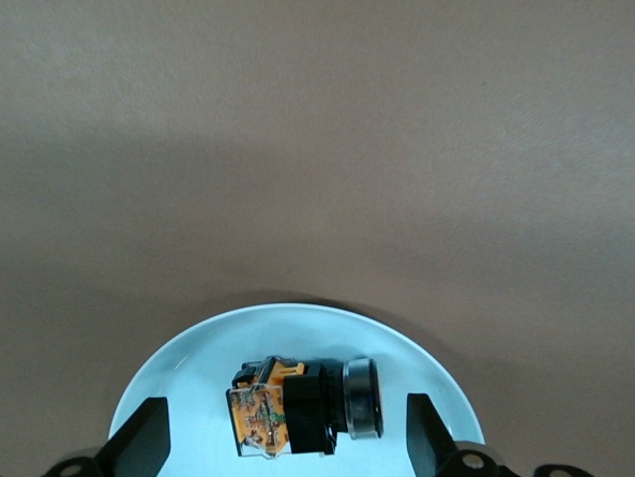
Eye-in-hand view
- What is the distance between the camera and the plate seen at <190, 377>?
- 0.206 metres
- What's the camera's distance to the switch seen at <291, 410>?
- 0.177 metres
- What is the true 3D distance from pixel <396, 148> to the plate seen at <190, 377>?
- 0.150 metres
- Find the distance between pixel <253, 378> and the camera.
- 0.189 metres
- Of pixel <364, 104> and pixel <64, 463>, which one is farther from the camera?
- pixel <364, 104>
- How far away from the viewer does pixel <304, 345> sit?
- 0.200 metres
